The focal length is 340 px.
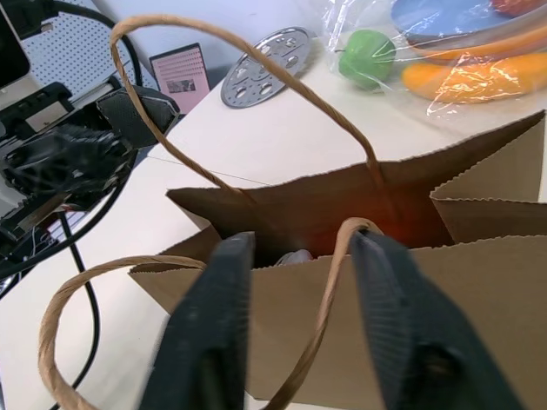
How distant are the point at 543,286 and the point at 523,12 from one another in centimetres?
34.4

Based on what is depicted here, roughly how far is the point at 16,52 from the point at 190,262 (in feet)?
0.421

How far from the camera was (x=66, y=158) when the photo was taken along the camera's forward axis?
0.147 meters

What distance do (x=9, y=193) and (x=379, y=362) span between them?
167 mm

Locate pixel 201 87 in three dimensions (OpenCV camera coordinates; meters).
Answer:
(-0.184, -0.301, 0.871)

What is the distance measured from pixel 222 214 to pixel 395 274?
0.600ft

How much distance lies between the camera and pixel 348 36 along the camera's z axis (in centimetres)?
43.7

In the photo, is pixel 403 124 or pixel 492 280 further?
pixel 403 124

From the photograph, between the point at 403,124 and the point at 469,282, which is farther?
the point at 403,124

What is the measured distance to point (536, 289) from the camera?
0.116 m

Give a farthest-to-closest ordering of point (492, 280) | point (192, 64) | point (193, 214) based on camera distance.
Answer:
1. point (192, 64)
2. point (193, 214)
3. point (492, 280)

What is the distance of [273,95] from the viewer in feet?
1.852

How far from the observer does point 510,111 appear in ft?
1.070

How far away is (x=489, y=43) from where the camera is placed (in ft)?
1.080

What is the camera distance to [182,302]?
6.8cm

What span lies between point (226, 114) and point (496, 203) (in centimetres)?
54.4

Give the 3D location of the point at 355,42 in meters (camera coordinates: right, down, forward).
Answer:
(0.098, -0.196, 0.410)

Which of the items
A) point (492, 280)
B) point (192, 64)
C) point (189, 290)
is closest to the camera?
point (189, 290)

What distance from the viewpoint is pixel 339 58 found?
44.2 cm

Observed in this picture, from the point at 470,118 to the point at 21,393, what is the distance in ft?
1.788

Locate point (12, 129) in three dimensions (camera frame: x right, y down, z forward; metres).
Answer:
(-0.124, -0.036, 0.159)

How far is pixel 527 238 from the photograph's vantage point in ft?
0.346

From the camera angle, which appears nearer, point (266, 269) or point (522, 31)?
point (266, 269)
